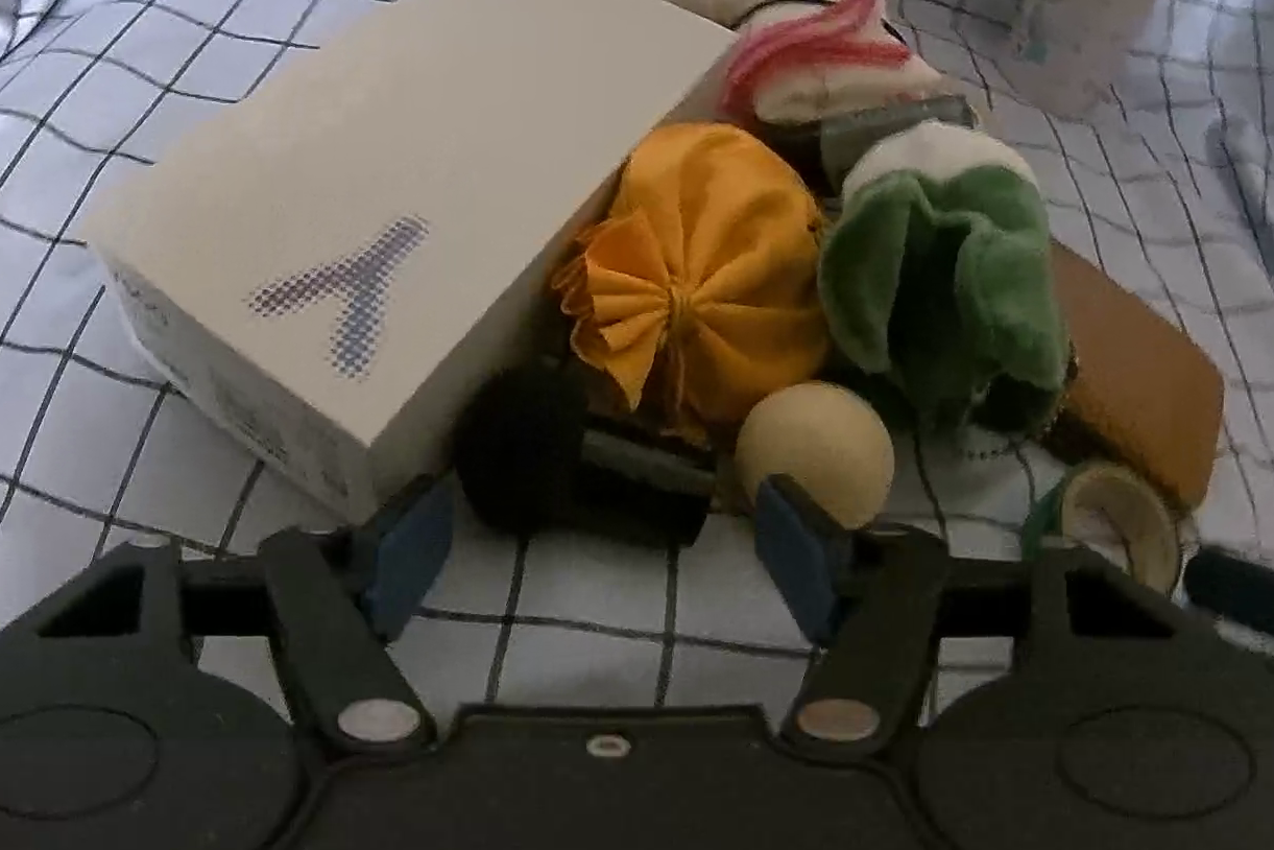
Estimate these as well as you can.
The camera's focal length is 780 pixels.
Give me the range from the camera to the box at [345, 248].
15.5 cm
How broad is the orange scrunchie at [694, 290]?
6.0 cm
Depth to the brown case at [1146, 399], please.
20.1 cm
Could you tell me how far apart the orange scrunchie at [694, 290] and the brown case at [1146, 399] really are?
15.5 cm
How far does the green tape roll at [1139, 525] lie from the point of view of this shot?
17.9 cm
